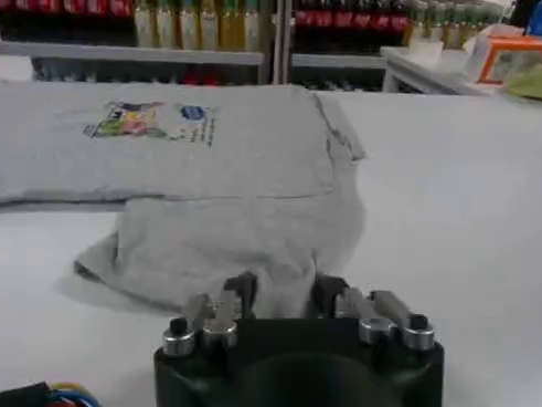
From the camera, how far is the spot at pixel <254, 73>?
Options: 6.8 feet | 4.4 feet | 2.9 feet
4.4 feet

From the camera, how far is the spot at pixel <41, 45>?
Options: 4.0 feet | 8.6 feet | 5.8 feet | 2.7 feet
4.0 feet

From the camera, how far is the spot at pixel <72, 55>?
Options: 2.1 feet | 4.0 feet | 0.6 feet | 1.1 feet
4.0 feet

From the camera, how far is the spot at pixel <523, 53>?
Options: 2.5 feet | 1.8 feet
2.5 feet

